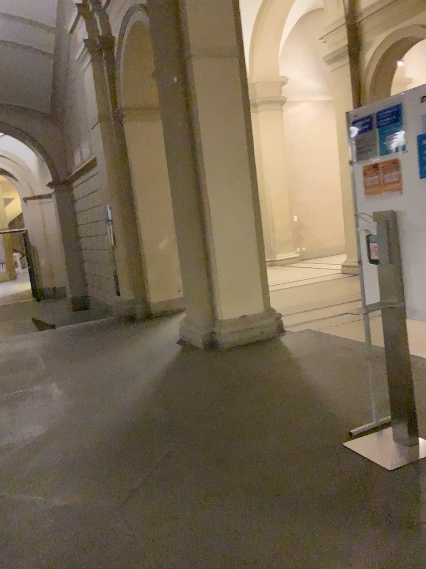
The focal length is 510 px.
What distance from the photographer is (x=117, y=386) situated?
4681mm

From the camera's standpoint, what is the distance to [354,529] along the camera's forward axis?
88.8 inches

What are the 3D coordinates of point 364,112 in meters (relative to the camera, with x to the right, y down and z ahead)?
(0.85, -0.96, 2.88)

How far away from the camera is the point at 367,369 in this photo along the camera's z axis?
3.27 m

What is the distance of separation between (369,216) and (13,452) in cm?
277

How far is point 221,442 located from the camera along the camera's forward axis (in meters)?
3.29

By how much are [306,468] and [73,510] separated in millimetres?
1252

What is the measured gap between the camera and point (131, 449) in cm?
332

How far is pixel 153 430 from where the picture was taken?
3.60 m

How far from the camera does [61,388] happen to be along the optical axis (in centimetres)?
480

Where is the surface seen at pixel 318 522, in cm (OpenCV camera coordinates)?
(48, 107, 234)

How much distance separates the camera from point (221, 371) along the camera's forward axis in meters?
4.74

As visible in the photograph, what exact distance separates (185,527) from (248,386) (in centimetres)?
193

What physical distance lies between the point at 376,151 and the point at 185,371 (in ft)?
9.21

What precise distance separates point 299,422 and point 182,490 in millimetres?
1039

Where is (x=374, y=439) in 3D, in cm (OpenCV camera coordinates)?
(94, 91, 302)

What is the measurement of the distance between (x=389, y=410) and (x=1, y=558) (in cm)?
227

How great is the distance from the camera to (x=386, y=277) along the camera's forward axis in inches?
113
